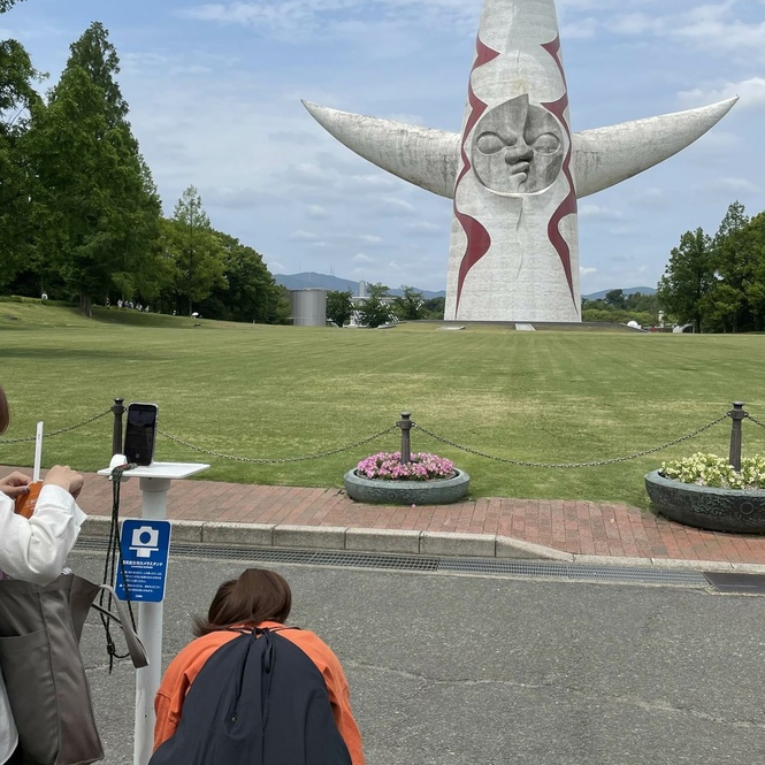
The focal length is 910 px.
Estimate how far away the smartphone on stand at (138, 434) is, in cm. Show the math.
Edge pixels: (143, 403), (137, 466)
Physical size ≈ 20.4 cm
Apparent size = √((143 - 137)² + (466 - 403)²) = 63 px
Depth = focal length · physical size / apparent size = 910 · 20.4 / 63 = 294.7 cm
